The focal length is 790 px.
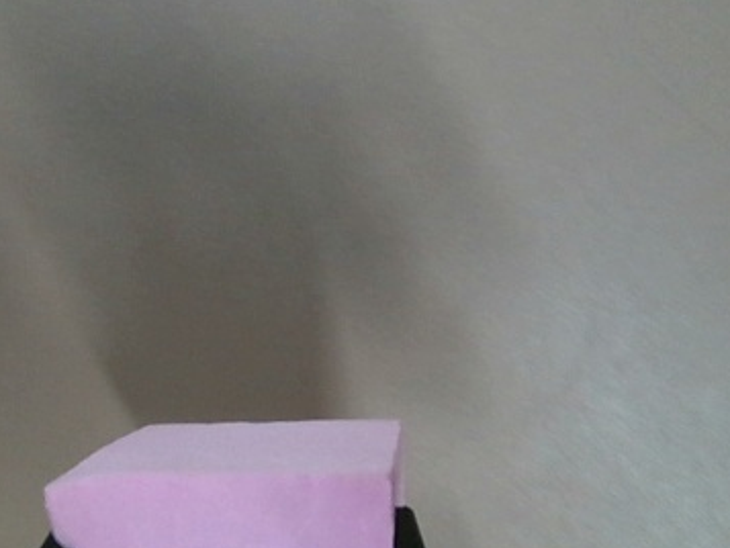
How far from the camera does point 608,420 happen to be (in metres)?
0.257

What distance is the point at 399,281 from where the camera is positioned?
26.0 centimetres

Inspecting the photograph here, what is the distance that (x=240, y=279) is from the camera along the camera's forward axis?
265 millimetres

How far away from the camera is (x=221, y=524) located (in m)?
0.129

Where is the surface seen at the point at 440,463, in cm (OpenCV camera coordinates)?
(2.4, 6.1, 26.2)

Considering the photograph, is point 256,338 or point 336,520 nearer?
point 336,520

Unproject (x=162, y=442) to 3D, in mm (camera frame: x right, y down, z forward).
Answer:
(-41, 34, 158)

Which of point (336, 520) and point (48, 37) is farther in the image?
point (48, 37)

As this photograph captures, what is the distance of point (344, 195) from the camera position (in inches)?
10.23

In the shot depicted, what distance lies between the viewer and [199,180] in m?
0.264

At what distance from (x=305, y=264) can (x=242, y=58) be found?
72mm

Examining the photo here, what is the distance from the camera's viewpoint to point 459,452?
26.2 centimetres

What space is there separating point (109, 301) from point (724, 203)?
0.660 ft

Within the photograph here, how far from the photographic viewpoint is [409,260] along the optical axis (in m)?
0.259

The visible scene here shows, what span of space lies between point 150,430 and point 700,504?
0.175 m

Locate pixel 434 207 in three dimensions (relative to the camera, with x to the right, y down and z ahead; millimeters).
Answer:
(22, -21, 258)

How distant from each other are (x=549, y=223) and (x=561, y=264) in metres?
0.013

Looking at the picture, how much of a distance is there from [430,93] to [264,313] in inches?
3.55

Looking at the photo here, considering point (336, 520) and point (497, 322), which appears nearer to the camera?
point (336, 520)

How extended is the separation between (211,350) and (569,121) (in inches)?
5.43

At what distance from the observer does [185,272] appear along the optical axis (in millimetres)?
266
